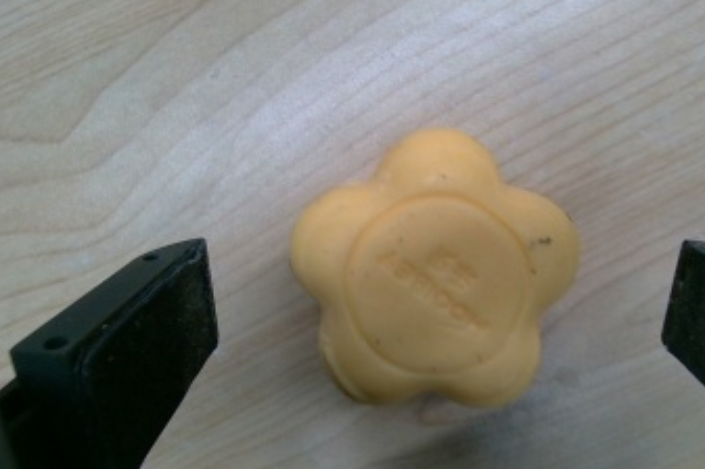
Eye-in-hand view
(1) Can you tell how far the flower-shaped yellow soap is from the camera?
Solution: 3.6 in
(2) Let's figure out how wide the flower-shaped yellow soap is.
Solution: 2.4 in
